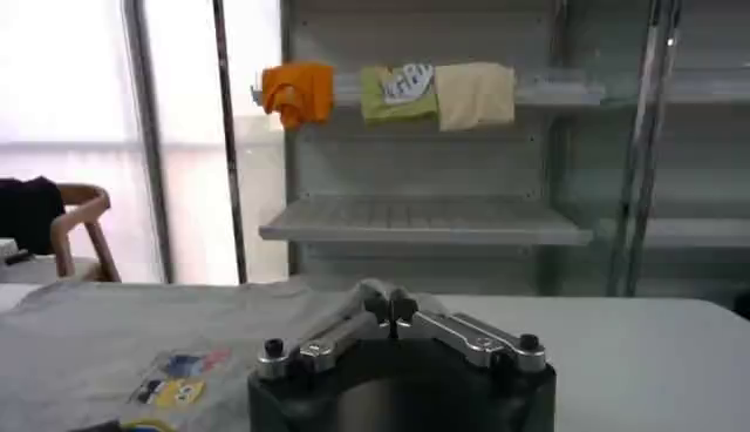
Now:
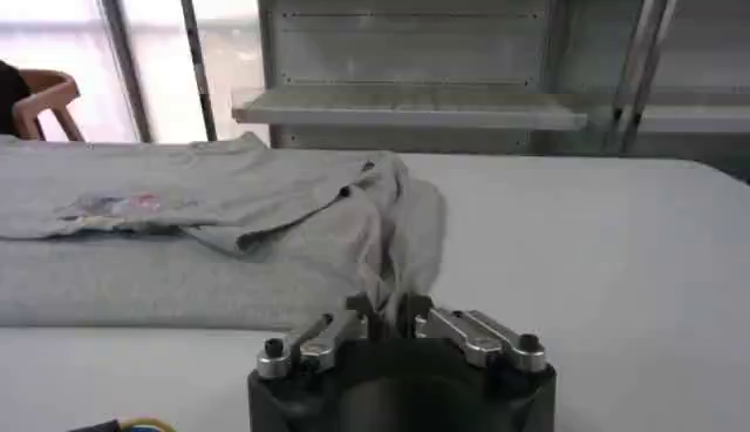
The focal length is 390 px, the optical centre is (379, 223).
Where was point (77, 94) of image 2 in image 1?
[108, 207]
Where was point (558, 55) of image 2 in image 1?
[555, 172]
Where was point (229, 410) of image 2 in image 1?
out of view
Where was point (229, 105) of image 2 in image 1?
[257, 224]
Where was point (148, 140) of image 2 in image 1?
[166, 246]
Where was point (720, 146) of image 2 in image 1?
[717, 251]
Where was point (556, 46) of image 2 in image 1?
[553, 164]
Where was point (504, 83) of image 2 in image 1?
[509, 198]
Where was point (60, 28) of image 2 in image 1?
[100, 148]
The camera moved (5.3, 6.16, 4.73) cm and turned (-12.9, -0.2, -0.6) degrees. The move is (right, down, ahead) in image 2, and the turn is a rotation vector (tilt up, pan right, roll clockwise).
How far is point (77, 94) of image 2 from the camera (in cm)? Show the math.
In image 1: (108, 207)
Lens distortion: small
Without the rotation = (108, 207) rotated by (12.9, 0.2, 0.6) degrees = (101, 114)
Parallax in x = 101 - 77 = 24 px
Pixels from centre = 101 - 379 = -278 px
Depth = (focal length * move right - pixels from centre * move ahead) / parallax = (390 * 5.3 - (-278) * 4.73) / 24 = (2067 - (-1314.94)) / 24 = 3381.94 / 24 = 140.9 cm
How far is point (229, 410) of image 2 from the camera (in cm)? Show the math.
In image 1: out of view, so can't triangulate
Estimated depth ~ 16.7 cm
